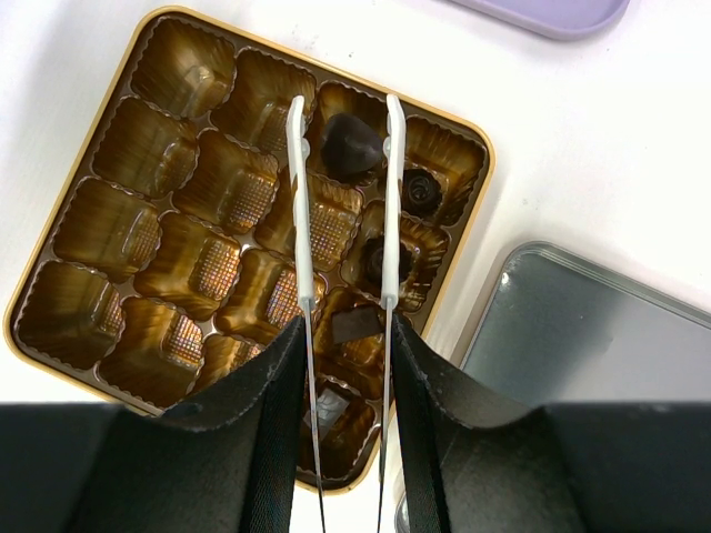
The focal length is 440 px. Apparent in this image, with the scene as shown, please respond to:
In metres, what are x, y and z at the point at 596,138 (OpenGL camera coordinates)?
(0.143, 0.076, -0.254)

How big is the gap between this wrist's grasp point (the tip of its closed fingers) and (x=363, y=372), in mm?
71

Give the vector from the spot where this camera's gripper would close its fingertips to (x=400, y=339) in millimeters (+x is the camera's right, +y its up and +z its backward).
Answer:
(15, 0, 25)

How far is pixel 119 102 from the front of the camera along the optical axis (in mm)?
204

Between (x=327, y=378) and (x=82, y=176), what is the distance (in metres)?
0.149

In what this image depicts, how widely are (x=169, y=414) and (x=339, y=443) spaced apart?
148 millimetres

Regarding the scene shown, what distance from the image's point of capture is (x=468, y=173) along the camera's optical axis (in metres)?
0.221

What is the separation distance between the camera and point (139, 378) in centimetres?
20.6

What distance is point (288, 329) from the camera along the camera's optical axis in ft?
0.444

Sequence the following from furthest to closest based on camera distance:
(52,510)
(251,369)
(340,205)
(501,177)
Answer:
(501,177) → (340,205) → (251,369) → (52,510)

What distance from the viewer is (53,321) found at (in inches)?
8.41

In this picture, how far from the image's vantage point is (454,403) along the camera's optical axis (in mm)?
80

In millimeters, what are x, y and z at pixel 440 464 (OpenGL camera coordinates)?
(13, -30, -66)

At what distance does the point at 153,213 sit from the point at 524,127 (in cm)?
21.8

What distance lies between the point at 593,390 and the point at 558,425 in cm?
24.9

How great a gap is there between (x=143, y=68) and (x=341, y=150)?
0.104 m

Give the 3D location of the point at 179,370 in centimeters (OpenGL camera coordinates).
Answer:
(-8.9, -5.3, -22.2)

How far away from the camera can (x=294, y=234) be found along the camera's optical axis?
0.222 meters

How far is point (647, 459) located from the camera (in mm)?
32

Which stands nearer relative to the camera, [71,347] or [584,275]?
[71,347]

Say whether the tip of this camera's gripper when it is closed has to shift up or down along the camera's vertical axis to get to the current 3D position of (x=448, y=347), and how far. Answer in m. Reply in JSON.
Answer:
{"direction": "down", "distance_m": 0.025}

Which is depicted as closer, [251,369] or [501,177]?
[251,369]

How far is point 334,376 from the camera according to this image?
0.205m

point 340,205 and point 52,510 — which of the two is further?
point 340,205

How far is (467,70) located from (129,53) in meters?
0.183

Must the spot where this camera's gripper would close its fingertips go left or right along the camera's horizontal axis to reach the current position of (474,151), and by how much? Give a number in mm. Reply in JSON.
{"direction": "right", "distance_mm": 59}

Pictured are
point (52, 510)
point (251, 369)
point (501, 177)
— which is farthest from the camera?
point (501, 177)
